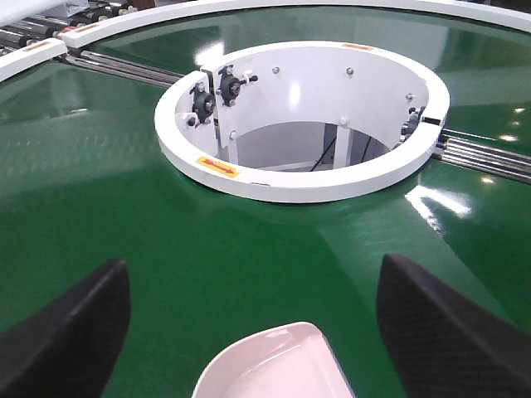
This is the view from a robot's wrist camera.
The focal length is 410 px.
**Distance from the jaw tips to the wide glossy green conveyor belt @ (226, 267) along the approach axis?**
14.5 in

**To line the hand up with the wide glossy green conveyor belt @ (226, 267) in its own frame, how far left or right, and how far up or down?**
1.3 in to the left / 9.4 in down

